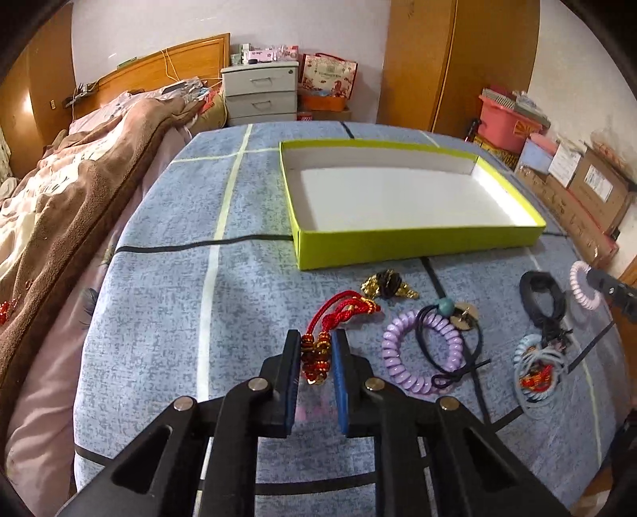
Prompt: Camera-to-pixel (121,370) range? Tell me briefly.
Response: Approximately 10.7 cm.

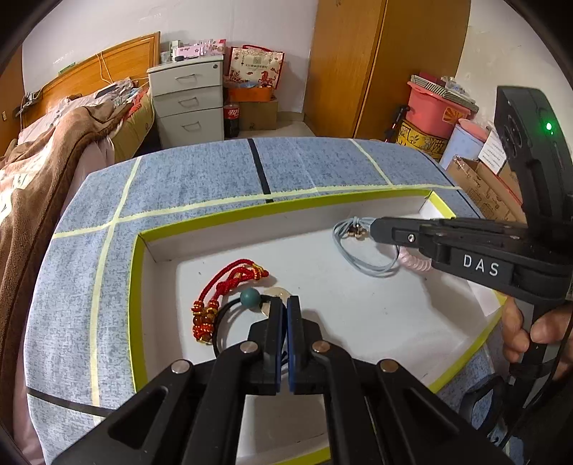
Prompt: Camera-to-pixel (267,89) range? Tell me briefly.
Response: Approximately 116.2 cm.

